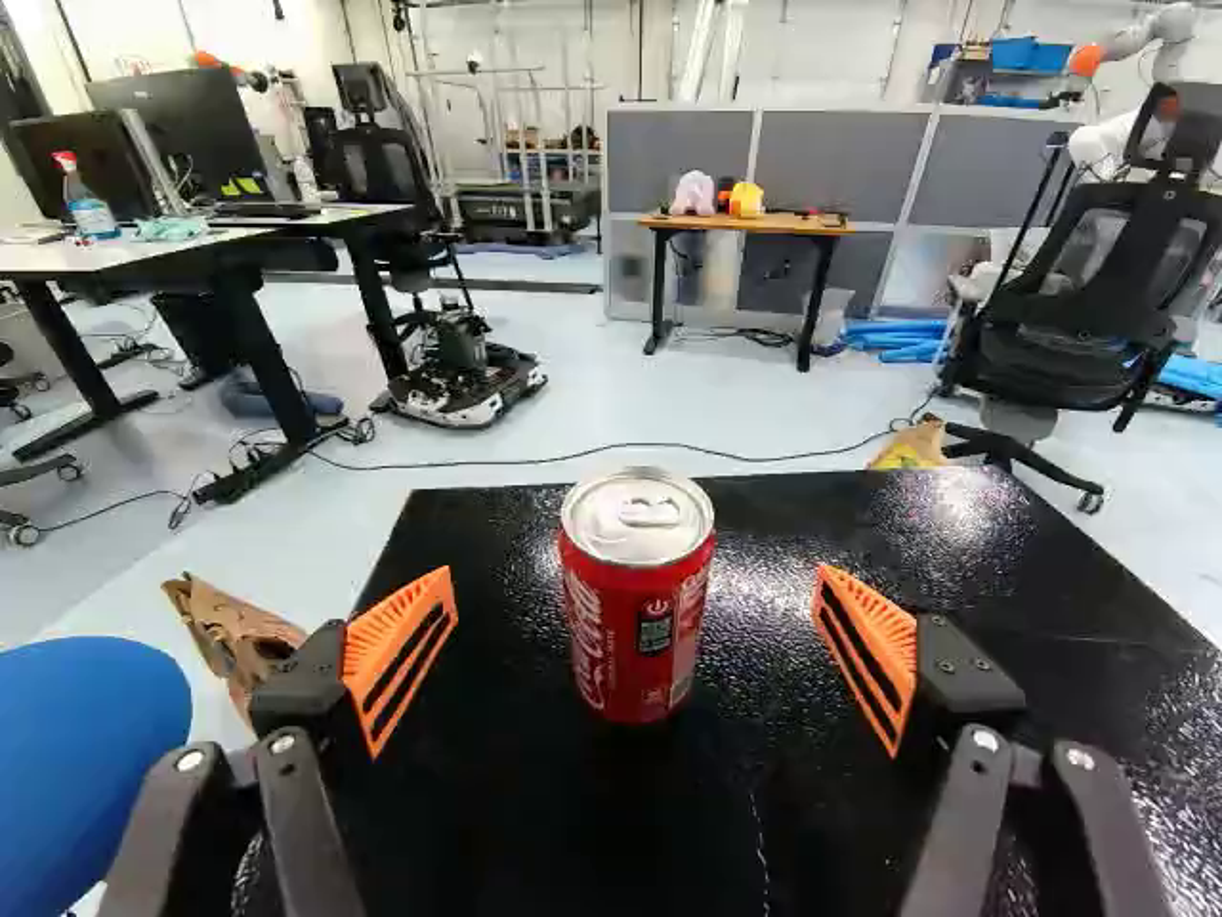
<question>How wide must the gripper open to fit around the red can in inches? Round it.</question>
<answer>2 inches</answer>
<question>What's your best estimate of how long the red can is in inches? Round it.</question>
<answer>4 inches</answer>
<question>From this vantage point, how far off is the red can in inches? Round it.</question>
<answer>6 inches</answer>
